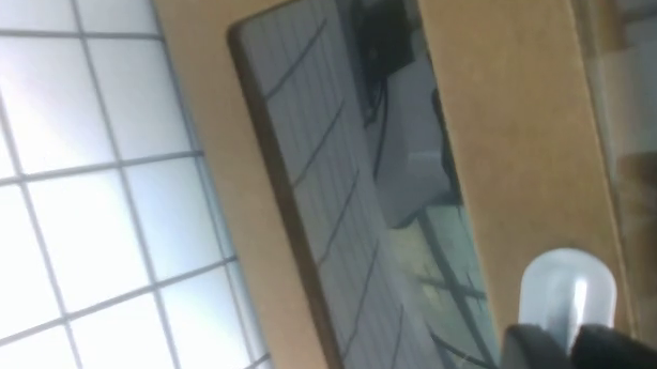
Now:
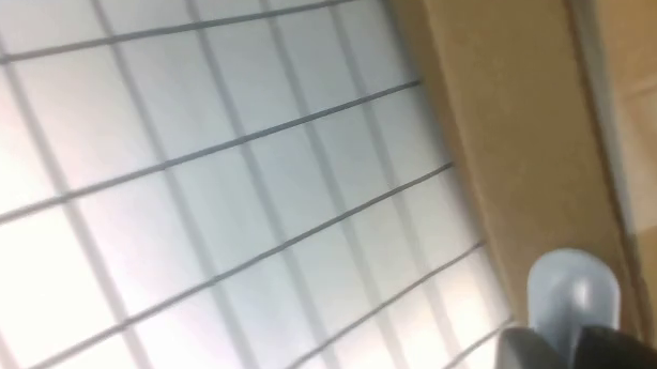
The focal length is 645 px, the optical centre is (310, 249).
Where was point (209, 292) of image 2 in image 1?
out of view
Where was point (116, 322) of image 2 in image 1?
out of view
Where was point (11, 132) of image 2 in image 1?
out of view
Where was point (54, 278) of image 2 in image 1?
out of view
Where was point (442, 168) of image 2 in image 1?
[222, 261]
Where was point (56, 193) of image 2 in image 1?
out of view
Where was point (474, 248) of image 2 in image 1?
[255, 362]
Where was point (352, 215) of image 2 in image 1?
[80, 316]
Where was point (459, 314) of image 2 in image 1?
out of view
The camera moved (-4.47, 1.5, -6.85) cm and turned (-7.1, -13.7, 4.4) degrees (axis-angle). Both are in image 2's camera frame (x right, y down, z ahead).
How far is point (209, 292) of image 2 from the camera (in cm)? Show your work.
In image 1: out of view, so can't triangulate
Depth by eye ~ 26.0 cm
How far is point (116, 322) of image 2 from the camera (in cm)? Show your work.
In image 1: out of view, so can't triangulate
Depth by eye ~ 23.5 cm
